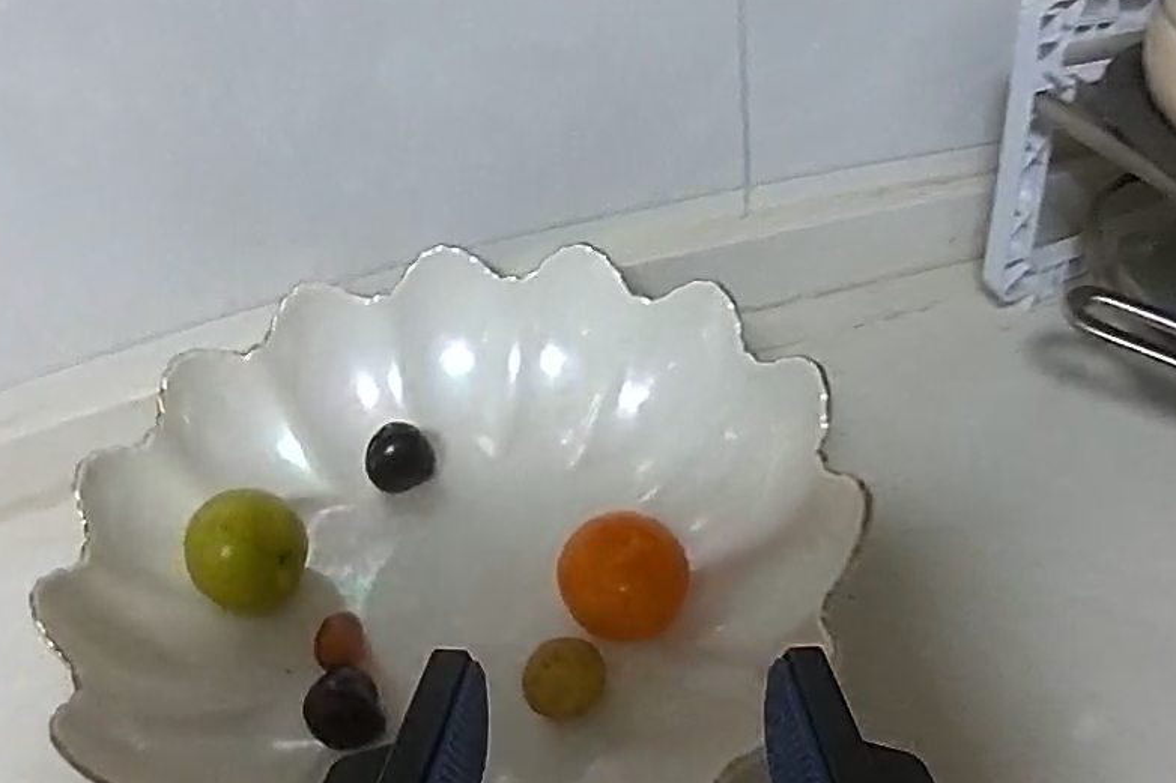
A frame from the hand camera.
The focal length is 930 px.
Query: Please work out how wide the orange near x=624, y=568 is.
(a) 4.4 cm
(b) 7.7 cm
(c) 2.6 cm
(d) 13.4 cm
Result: a
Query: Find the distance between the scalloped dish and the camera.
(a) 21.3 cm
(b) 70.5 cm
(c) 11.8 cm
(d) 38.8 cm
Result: d
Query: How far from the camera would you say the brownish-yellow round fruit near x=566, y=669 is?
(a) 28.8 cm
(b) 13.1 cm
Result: a
